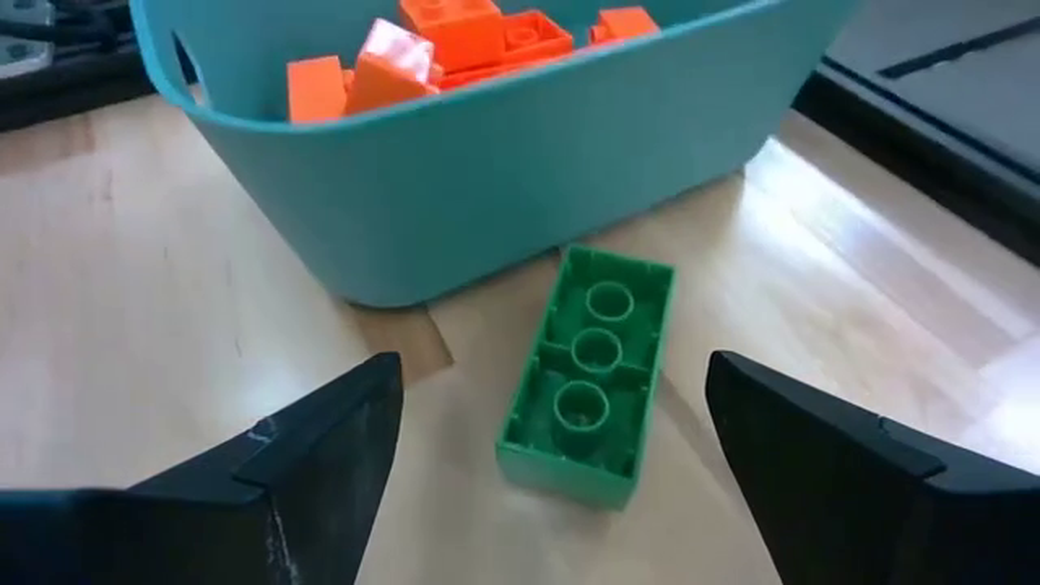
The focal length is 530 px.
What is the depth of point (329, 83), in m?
0.185
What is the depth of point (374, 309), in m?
0.170
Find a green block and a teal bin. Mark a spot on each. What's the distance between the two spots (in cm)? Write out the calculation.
Green block: pixel (569, 447), depth ≈ 12.1 cm
Teal bin: pixel (413, 194), depth ≈ 12.1 cm
Offset in the image plane ≈ 6.8 cm
Depth offset = 12.1 - 12.1 = 0.0 cm
Total distance = sqrt(offset in the image plane^2 + depth offset^2) = sqrt(6.8^2 + 0.0^2) = 6.8 cm
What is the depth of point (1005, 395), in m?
0.149
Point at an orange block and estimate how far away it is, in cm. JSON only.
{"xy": [463, 41], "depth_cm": 19.9}
